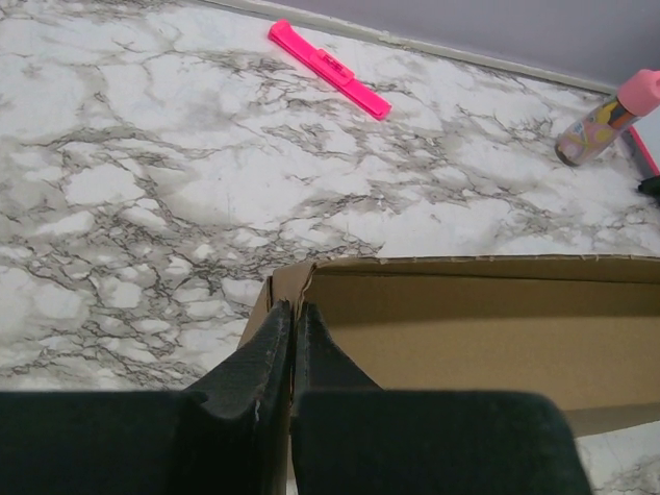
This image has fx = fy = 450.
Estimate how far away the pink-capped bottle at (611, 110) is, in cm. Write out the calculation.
True size ≈ 4.0 cm
Endpoints: (604, 101), (626, 129)
Size in pixels = √((626 − 604)² + (129 − 101)²) = 36 px
Depth = focal length × true size / size in pixels = 450 × 4.0 / 36 = 50.0 cm
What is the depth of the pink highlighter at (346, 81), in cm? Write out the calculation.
True size ≈ 15.8 cm
Endpoints: (272, 25), (387, 112)
Size in pixels = √((387 − 272)² + (112 − 25)²) = 144 px
Depth = focal length × true size / size in pixels = 450 × 15.8 / 144 = 49.4 cm
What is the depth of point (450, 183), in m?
0.49
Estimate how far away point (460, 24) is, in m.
0.58
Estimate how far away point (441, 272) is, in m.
0.20
